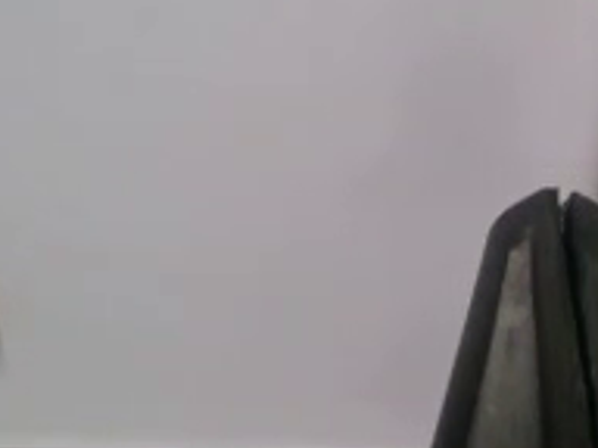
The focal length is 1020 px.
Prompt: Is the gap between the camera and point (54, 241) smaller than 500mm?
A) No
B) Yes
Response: A

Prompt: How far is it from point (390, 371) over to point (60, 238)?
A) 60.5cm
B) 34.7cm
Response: B

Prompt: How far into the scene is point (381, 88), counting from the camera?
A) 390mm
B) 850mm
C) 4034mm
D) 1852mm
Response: B

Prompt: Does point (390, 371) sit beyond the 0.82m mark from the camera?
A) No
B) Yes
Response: B

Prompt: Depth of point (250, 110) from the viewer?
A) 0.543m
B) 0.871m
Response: B

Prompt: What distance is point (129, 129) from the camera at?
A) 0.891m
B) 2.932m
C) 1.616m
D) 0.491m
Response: A

